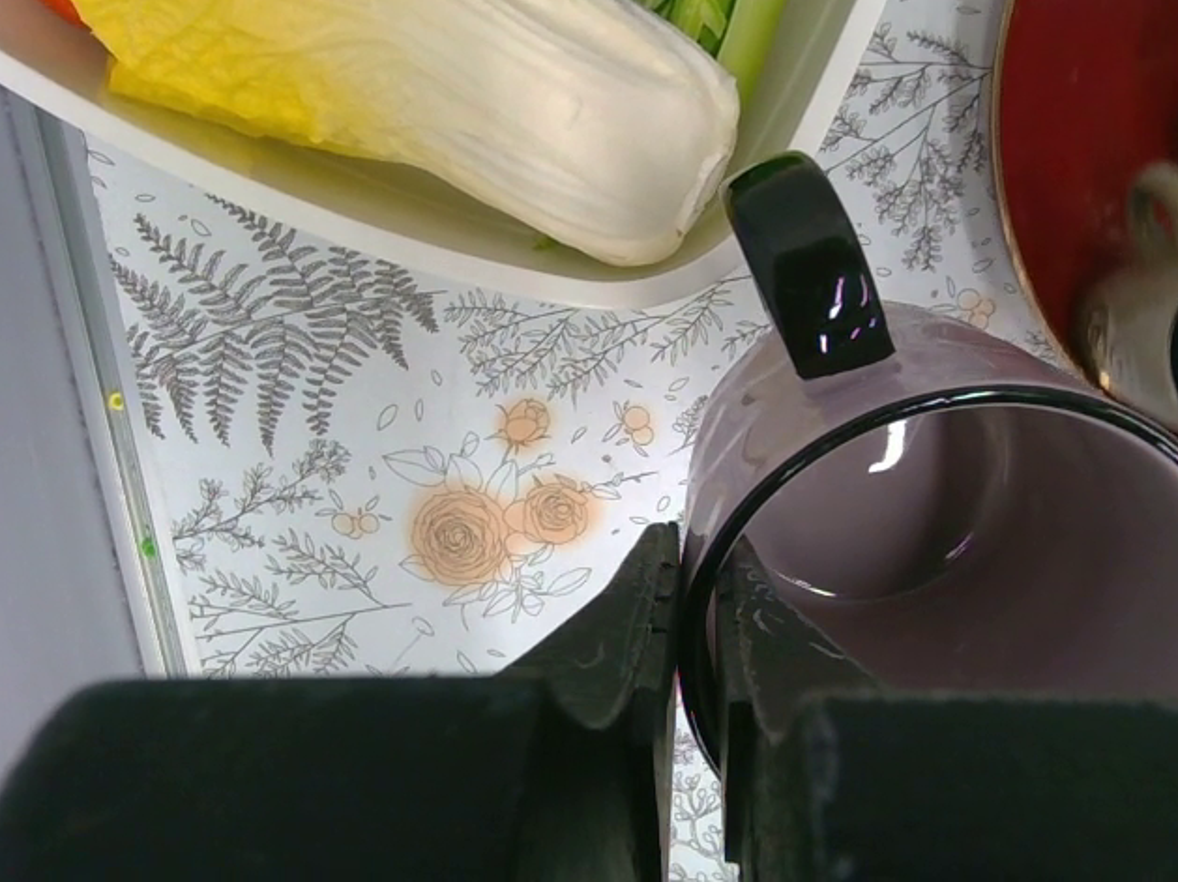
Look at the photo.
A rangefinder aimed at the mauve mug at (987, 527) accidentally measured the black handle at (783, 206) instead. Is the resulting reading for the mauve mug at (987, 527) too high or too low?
Too low
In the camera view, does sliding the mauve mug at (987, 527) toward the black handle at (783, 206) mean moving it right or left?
Left
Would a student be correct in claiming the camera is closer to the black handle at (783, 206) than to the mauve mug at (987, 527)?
Yes
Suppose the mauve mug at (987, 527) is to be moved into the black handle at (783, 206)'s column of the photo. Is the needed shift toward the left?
Yes
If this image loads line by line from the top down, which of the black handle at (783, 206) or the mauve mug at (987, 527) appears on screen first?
The black handle
